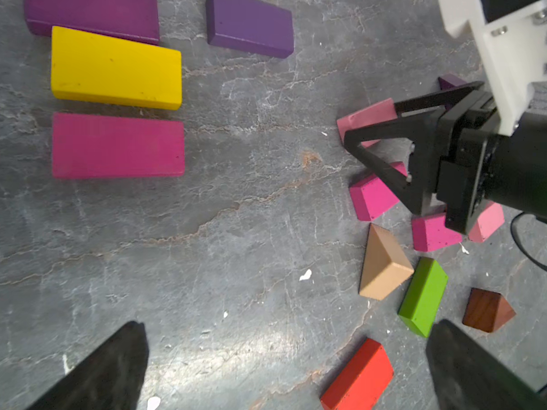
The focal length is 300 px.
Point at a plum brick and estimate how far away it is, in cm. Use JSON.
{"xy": [90, 0], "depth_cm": 15.4}
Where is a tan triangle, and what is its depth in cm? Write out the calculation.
Position in the image: (384, 264)
Endpoints: (364, 260), (412, 267)
Apparent size = √((412 - 364)² + (267 - 260)²) = 49 px
True size ≈ 3.8 cm
Distance from the camera = focal length · true size / apparent size = 300 · 3.8 / 49 = 23.3 cm
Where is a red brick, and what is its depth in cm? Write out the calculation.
Position in the image: (359, 380)
Endpoints: (338, 373), (378, 400)
Apparent size = √((378 - 338)² + (400 - 373)²) = 48 px
True size ≈ 3.6 cm
Distance from the camera = focal length · true size / apparent size = 300 · 3.6 / 48 = 22.5 cm
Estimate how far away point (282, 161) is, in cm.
22.3
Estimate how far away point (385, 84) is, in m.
0.295
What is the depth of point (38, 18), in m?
0.142
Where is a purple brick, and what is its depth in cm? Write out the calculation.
Position in the image: (249, 23)
Endpoints: (206, 15), (294, 33)
Apparent size = √((294 - 206)² + (33 - 15)²) = 90 px
True size ≈ 6.3 cm
Distance from the camera = focal length · true size / apparent size = 300 · 6.3 / 90 = 21.0 cm
